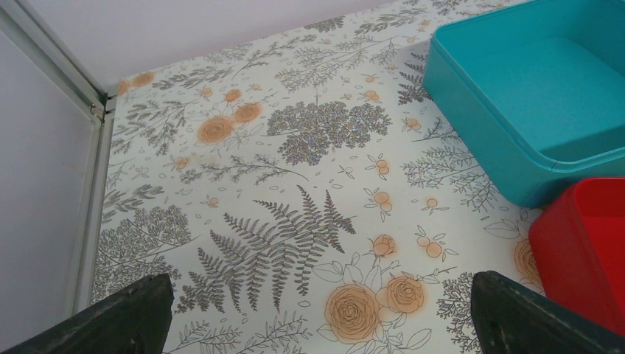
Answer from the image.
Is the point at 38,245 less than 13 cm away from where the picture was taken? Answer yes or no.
no
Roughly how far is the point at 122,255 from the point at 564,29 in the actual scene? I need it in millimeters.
They're about 514 mm apart.
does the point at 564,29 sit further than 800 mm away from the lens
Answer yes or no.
no
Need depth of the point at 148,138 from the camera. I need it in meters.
Depth: 0.360 m.
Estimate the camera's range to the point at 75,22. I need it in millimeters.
Roughly 380 mm from the viewpoint.
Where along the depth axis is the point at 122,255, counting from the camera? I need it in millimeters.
About 281 mm.
